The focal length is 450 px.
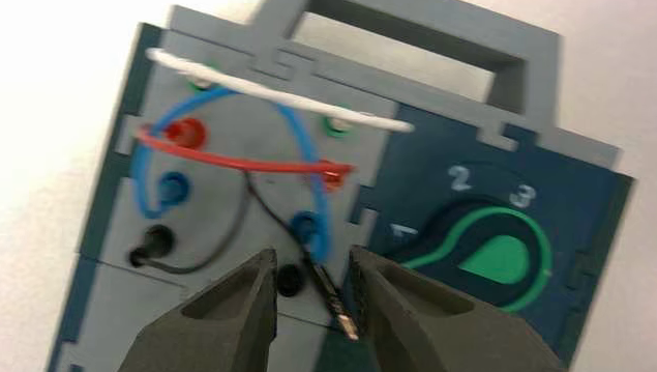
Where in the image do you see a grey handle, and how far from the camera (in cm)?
(425, 26), 18.8 cm

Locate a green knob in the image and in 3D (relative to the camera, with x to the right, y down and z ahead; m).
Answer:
[495, 258], at (0.063, 0.028, 0.177)

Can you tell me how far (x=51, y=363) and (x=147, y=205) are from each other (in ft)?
0.261

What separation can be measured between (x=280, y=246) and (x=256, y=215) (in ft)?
0.055

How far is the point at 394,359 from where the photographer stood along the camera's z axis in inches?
4.42

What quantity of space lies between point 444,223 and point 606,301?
18.9 cm

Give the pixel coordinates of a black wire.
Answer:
(233,231)

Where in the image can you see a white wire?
(280, 96)

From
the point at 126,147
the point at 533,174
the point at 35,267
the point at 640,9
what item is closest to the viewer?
the point at 126,147

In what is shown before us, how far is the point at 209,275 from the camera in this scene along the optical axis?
0.184m

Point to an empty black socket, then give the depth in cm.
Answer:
(292, 280), 18.5 cm

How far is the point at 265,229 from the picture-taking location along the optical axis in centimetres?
18.5

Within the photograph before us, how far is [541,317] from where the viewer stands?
203 mm

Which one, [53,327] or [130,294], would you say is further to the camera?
[53,327]

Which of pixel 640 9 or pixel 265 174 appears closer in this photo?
pixel 265 174

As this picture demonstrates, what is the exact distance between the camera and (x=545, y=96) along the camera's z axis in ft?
0.649

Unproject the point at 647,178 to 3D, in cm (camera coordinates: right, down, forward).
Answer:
(20.1, -0.5, 30.4)

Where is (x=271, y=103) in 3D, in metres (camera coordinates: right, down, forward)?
(-0.024, -0.034, 0.182)

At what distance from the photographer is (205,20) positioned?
17.6cm

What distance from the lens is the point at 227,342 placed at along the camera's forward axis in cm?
7.8

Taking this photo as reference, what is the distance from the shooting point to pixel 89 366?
180 mm

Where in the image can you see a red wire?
(242, 164)

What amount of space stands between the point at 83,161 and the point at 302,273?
162mm
